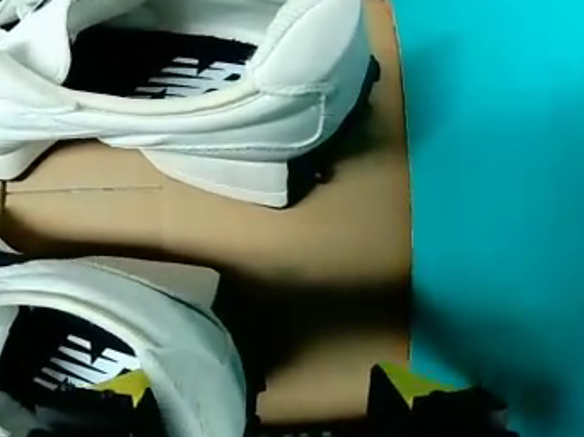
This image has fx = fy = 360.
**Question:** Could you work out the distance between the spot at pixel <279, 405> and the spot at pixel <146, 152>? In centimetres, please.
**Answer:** That's roughly 15.5 centimetres.

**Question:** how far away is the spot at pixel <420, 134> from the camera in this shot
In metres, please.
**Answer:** 0.181 metres from the camera.

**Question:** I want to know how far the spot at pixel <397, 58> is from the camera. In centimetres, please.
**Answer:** Approximately 20.2 centimetres.

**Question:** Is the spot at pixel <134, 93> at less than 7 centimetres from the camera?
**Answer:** no

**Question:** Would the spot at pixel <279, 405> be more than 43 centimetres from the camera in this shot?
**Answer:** no

